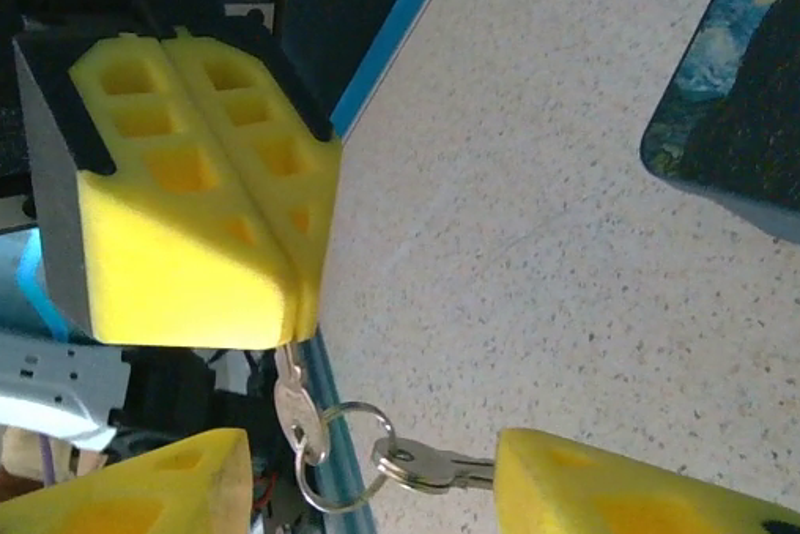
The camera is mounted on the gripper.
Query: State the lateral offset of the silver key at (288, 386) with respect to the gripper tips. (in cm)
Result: Left by 1.5 cm.
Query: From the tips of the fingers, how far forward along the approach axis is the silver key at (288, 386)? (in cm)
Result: Approximately 1.7 cm.
